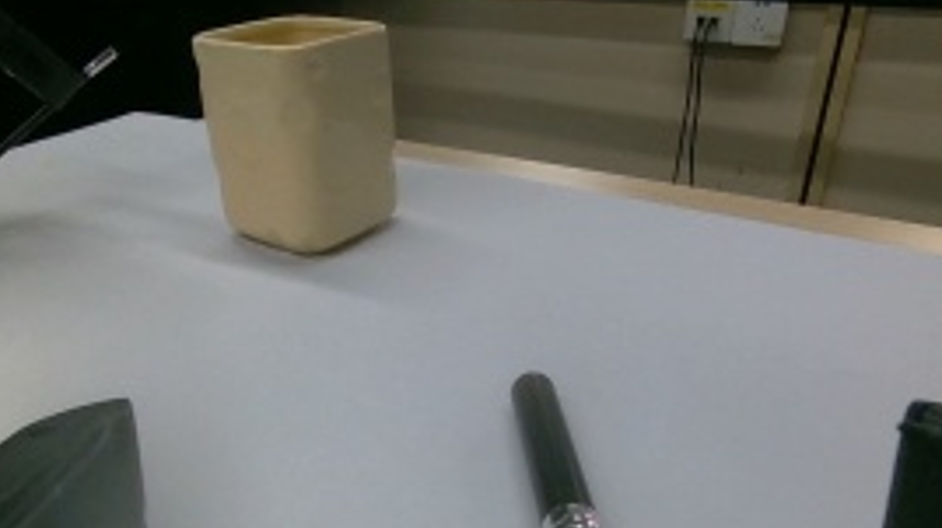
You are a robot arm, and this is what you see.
Would the cup be on the left or right hand side of a person looking over the camera's shoulder?

Left

Suppose someone pokes the cup so it slides left in the picture; does it go toward the centre or away from the centre of the frame?

Away from the centre

